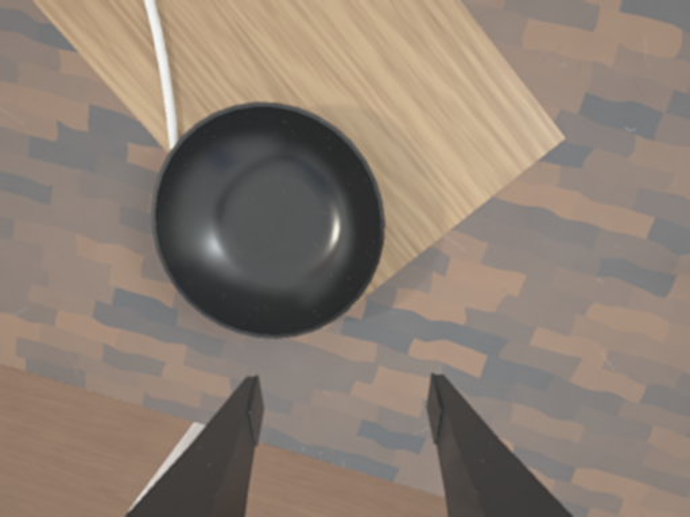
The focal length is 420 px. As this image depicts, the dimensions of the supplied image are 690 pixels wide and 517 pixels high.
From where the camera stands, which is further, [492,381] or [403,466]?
[403,466]

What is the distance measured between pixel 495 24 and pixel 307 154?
0.543ft

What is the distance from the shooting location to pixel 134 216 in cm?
35.8

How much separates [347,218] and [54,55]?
26.8 centimetres

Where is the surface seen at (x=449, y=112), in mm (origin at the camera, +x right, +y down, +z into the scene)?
(79, -111, 320)

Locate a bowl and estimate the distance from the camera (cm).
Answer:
(267, 220), 34.4 cm

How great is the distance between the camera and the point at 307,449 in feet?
1.277

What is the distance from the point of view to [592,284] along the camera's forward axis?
0.338 meters

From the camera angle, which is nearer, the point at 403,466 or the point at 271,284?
the point at 271,284

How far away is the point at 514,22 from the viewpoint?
0.305m

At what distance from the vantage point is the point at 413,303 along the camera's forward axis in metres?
0.353

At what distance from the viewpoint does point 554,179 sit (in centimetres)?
32.4

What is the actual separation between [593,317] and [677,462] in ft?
0.506

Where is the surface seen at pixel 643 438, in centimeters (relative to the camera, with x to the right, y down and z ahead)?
(25.6, 15.4, 36.1)

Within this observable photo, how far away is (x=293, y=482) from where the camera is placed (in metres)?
1.212

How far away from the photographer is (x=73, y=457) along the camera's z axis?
125.6 centimetres

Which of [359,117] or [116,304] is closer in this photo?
[359,117]

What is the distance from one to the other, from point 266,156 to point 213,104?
6.0 centimetres
